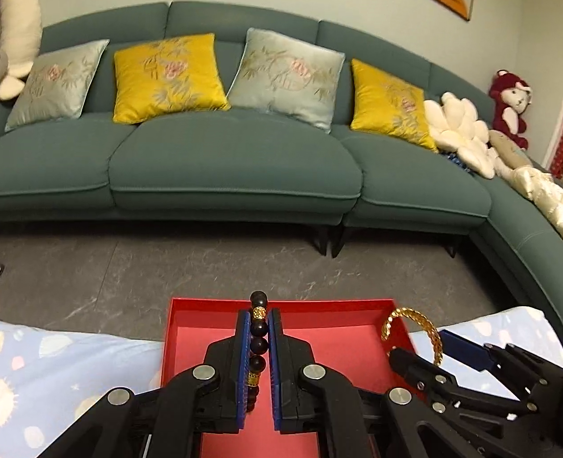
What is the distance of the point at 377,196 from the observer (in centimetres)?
79.1

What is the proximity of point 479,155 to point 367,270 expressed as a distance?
0.91 meters

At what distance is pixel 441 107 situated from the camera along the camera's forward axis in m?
1.21

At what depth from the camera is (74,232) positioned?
33.51 inches

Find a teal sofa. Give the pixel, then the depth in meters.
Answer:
(214,164), 0.669 meters

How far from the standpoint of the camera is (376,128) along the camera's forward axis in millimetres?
1044

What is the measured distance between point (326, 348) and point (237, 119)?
791 millimetres

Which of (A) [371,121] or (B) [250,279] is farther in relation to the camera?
(A) [371,121]

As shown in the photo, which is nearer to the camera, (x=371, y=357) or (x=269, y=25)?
(x=371, y=357)

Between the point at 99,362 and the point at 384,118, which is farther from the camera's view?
the point at 384,118

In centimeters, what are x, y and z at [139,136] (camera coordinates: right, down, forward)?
(-40.4, -27.7, 69.8)

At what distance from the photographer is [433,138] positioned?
43.15 inches

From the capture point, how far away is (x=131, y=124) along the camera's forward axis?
796 mm

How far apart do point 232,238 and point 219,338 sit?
2.451ft

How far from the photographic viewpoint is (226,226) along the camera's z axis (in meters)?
1.04

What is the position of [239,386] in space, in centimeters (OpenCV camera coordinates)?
(-1.2, 4.5, 7.0)

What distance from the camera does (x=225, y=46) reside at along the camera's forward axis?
39.36 inches

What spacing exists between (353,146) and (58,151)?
0.94 metres
